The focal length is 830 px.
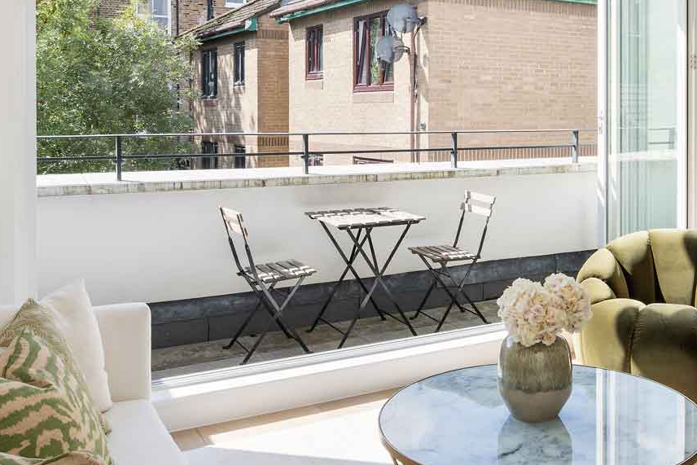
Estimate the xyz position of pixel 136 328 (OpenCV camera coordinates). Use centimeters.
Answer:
(-66, 30, 295)

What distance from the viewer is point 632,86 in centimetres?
545

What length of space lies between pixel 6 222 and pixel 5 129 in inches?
13.5

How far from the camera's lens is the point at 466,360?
14.3 feet

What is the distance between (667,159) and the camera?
5304mm

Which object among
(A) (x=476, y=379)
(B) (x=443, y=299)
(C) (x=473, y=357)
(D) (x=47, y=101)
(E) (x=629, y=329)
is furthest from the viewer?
(D) (x=47, y=101)

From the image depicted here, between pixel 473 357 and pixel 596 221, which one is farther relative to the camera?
pixel 596 221

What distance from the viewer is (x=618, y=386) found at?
274 cm

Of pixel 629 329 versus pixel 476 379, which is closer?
pixel 476 379

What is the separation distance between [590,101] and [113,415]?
7625 mm

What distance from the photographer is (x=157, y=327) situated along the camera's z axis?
5283 mm

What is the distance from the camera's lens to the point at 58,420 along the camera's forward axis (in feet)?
6.35

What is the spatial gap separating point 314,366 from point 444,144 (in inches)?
210

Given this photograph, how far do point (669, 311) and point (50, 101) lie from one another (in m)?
8.34

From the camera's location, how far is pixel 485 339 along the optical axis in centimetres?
449

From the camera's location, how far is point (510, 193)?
6.26 meters

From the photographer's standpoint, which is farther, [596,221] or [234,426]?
[596,221]

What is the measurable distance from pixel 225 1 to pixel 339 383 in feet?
32.8

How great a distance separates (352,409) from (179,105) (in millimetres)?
7710

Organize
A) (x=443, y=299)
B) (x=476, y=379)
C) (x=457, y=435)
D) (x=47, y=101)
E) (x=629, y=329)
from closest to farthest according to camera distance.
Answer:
1. (x=457, y=435)
2. (x=476, y=379)
3. (x=629, y=329)
4. (x=443, y=299)
5. (x=47, y=101)

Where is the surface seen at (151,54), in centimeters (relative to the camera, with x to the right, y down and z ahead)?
(-234, -219, 1052)

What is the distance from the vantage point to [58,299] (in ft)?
9.01

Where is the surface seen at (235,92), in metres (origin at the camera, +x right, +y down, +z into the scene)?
(-1.67, -2.16, 13.04)
